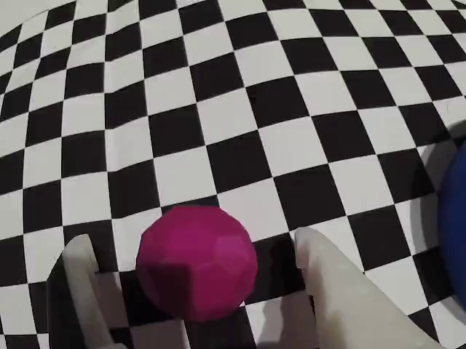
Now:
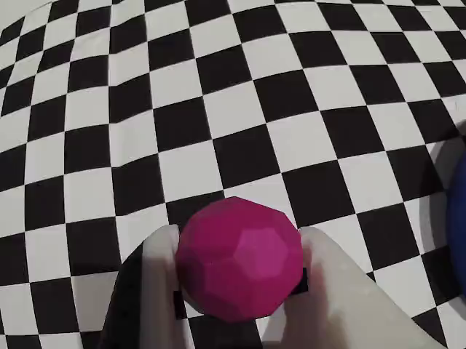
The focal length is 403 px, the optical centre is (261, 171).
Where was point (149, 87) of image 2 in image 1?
[144, 94]
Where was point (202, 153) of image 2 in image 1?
[195, 158]
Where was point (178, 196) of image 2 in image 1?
[172, 201]
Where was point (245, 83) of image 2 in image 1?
[237, 90]
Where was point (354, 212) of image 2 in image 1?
[344, 214]
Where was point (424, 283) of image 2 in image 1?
[416, 283]
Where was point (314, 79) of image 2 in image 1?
[305, 85]
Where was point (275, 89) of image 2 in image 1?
[268, 94]
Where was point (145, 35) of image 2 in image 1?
[140, 43]
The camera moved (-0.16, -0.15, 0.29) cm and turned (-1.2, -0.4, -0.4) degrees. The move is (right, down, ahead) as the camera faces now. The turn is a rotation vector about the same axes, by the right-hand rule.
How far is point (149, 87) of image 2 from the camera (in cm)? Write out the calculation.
Match in image 1: (144, 94)
Lens distortion: too large to triangulate
Depth ≈ 15.6 cm
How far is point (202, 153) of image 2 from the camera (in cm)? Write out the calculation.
Match in image 1: (195, 158)
Lens distortion: small
With the camera's turn undone = (195, 158) rotated by (1.2, 0.4, 0.4) degrees = (198, 149)
Parallax in x = 198 - 202 = -4 px, too small to triangulate
Depth ≈ 14.0 cm
